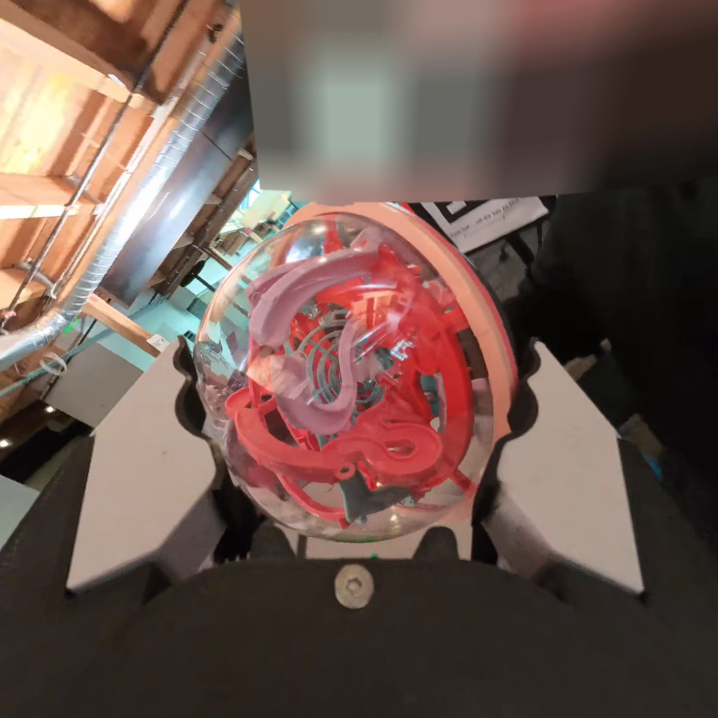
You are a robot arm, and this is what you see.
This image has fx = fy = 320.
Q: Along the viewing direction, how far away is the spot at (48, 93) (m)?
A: 2.666
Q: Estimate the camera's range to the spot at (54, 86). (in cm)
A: 266.3
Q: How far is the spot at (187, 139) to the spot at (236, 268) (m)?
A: 4.164
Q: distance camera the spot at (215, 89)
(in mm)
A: 3080
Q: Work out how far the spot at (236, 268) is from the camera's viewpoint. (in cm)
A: 13.8
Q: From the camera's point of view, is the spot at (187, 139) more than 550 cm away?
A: No.
